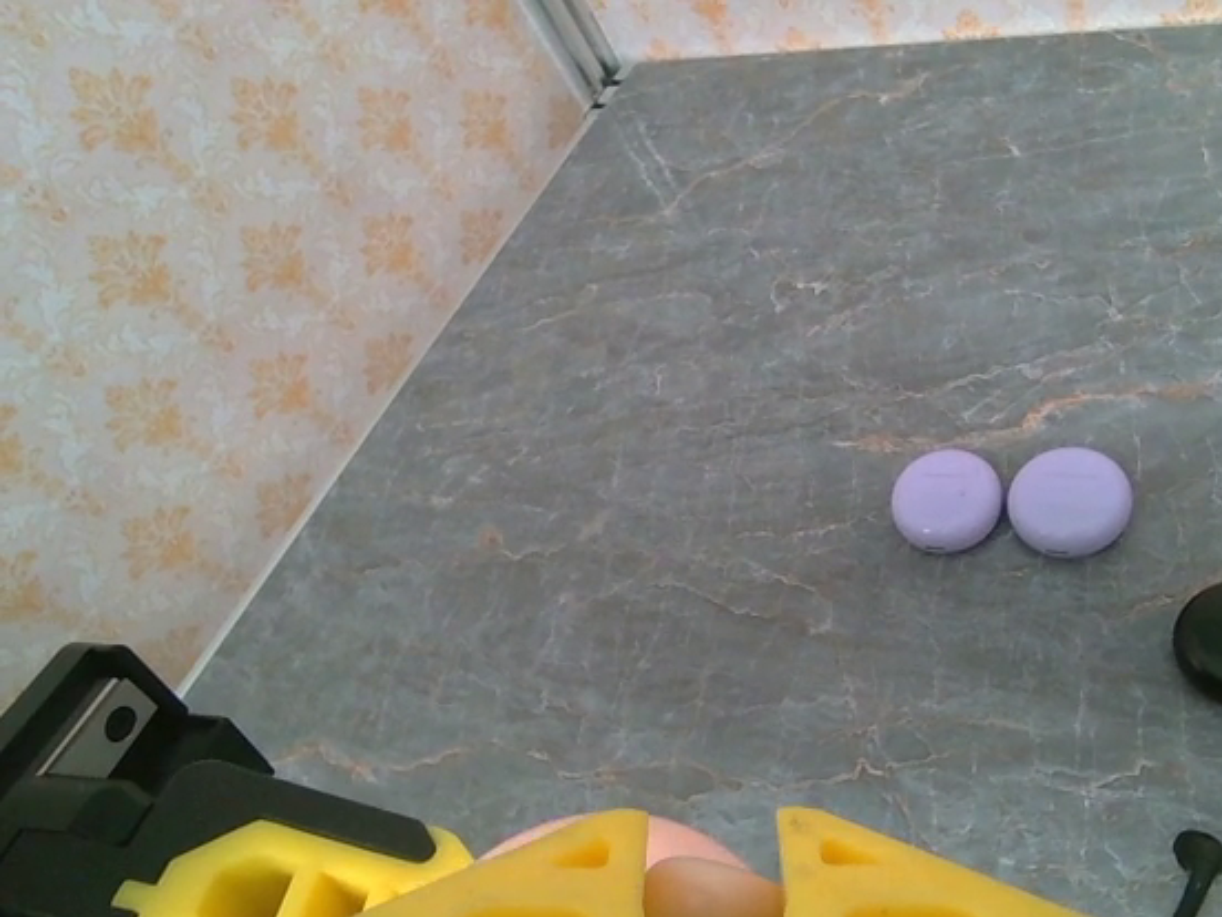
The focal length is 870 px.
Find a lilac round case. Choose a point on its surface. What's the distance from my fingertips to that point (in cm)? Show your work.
Where the fingertips would meet: pixel (720, 850), depth ≈ 9.3 cm
Lilac round case: pixel (946, 499), depth ≈ 38.3 cm
Forward = object depth − fingertip depth = 38.3 − 9.3 = 29.0 cm
Right of the fingertips ≈ 10.1 cm
Down from the fingertips ≈ -4.6 cm
Straight-line distance = √(forward² + right² + down²) = √(29.0² + 10.1² + (-4.6)²) = 31.1 cm
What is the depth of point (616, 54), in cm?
77.6
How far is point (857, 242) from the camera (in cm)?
51.6
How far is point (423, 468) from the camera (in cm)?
58.5
